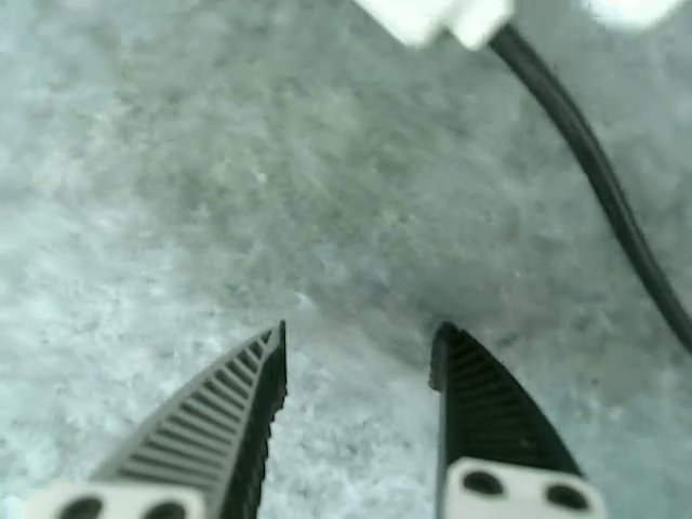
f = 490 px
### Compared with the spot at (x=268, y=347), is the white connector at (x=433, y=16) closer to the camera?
Yes

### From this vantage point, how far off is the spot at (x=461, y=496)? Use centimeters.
Approx. 6.9 centimeters

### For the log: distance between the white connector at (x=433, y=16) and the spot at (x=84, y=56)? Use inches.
Approx. 2.5 inches

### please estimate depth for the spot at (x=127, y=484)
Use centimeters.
Approx. 7.2 centimeters

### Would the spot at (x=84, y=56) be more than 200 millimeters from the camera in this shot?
No

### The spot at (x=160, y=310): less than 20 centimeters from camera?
Yes

